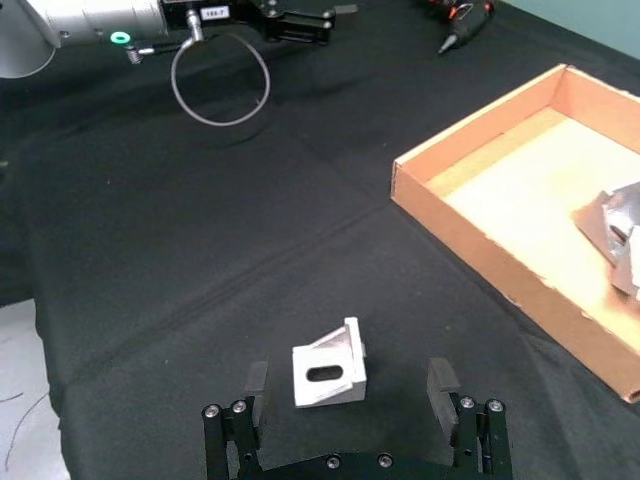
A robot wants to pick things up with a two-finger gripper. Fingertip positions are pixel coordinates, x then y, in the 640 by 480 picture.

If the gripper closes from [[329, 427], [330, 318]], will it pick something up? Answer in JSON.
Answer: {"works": true}

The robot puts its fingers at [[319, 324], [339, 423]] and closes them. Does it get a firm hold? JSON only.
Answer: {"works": true}

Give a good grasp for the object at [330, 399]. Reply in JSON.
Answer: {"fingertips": [[326, 312], [344, 437]]}

